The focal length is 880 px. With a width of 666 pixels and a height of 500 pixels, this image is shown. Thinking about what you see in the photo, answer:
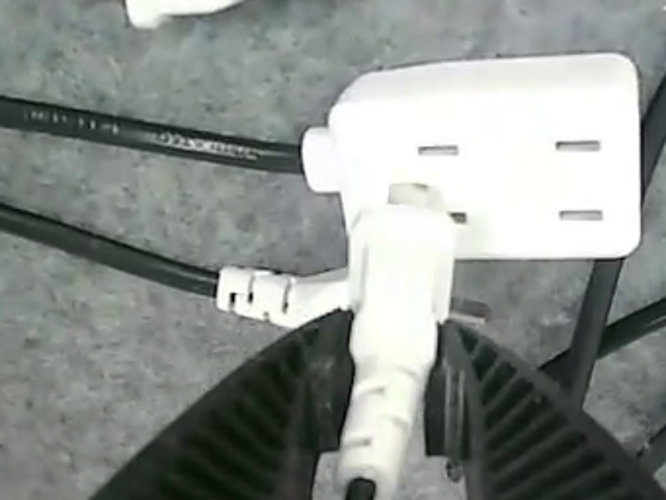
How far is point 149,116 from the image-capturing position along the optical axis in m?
0.169

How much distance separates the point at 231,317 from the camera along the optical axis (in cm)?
19.1

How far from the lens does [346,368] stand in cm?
12.4

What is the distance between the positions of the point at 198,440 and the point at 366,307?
3.4 centimetres

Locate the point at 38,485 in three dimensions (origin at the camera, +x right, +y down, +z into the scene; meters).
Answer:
(-0.068, 0.055, 0.223)

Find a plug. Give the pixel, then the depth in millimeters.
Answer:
[395, 301], 130 millimeters

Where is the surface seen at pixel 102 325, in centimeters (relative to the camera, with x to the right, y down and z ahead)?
(-4.8, 1.6, 19.6)

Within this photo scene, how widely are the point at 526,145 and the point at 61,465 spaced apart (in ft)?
0.455

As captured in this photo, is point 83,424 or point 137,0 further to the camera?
point 83,424

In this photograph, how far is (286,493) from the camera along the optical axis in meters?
0.101

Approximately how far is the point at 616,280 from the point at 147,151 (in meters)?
0.092

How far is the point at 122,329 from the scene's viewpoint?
0.642 ft

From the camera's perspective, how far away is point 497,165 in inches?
5.66

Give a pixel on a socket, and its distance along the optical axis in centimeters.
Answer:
[487, 153], 14.3 centimeters

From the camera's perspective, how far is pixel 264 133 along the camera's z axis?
0.168 m

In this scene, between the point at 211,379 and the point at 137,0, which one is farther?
the point at 211,379

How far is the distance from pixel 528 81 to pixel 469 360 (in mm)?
48

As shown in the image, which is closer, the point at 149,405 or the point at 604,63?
the point at 604,63

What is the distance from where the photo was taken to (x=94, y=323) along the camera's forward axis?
7.72 inches
